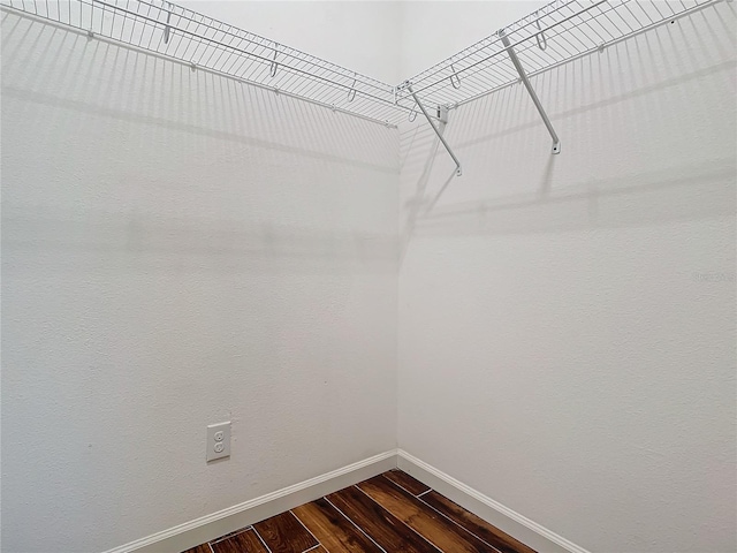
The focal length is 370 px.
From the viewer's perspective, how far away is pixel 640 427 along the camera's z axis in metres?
0.98

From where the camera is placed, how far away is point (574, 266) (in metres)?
1.11

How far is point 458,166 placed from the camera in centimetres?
145

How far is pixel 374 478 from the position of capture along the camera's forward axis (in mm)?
1629

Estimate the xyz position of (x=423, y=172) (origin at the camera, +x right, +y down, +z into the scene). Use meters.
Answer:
(0.24, -0.45, 1.62)

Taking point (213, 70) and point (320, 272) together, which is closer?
point (213, 70)

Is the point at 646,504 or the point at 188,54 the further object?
the point at 188,54

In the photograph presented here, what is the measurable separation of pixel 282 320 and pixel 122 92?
0.86m

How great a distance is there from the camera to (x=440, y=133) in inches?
60.0

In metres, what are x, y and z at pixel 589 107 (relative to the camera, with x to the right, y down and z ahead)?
(0.64, -0.49, 1.08)

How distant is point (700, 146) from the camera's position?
892 mm

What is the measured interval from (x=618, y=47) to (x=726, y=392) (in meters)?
0.92

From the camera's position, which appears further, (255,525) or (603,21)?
(255,525)

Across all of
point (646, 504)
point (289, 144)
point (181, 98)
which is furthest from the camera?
point (289, 144)

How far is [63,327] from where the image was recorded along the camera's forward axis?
101 cm

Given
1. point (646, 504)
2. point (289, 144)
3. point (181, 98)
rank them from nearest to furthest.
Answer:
1. point (646, 504)
2. point (181, 98)
3. point (289, 144)

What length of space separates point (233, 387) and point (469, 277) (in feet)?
3.07

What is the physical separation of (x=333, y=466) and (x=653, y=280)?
1296 mm

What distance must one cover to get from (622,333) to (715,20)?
0.78 meters

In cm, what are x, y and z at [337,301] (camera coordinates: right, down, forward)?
(-12, 10, 153)

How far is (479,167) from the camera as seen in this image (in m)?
1.38

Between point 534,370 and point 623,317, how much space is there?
32 centimetres

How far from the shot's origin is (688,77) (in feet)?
2.98
